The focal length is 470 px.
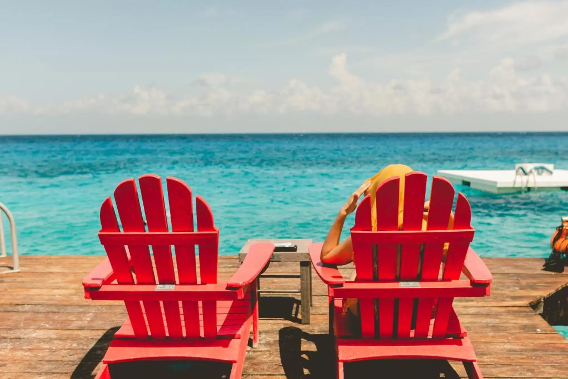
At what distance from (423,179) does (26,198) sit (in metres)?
21.9

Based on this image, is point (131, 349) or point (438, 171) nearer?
point (131, 349)

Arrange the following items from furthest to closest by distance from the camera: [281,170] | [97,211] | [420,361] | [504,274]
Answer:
[281,170] > [97,211] > [504,274] > [420,361]

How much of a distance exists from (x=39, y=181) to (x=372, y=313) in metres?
28.7

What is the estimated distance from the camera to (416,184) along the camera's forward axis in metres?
2.36

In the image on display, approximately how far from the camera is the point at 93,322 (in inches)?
159

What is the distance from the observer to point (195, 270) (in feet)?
8.66

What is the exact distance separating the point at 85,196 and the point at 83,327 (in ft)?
61.4

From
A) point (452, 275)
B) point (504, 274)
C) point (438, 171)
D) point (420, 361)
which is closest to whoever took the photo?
point (452, 275)

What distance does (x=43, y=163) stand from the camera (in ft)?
134

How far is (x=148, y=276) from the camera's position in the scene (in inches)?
106

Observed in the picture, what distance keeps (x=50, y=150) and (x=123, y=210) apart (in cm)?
6438

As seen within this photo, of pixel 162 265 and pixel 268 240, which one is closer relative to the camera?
pixel 162 265

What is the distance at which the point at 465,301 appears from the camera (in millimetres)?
4362

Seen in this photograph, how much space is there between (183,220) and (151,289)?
1.39 ft

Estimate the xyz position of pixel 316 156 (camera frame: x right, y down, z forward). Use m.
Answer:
(3.42, -3.38, 48.86)

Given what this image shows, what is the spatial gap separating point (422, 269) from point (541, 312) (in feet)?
8.85

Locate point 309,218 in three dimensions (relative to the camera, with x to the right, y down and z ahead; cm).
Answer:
(87, 99, 1547)

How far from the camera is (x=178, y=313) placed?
2.69m

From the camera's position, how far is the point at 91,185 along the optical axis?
2504 cm

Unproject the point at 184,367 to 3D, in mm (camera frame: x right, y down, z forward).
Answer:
(-670, 1204, 3136)

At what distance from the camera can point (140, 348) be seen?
8.84ft
